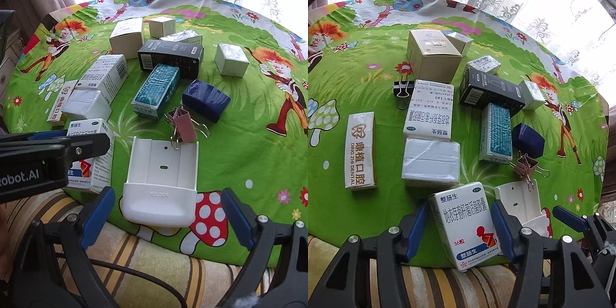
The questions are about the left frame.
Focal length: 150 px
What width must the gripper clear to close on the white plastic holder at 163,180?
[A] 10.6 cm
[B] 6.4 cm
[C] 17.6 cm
B
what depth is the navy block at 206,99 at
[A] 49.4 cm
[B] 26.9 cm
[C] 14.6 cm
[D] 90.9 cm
C
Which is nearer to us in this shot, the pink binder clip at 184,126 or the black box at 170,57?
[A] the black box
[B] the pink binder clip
B
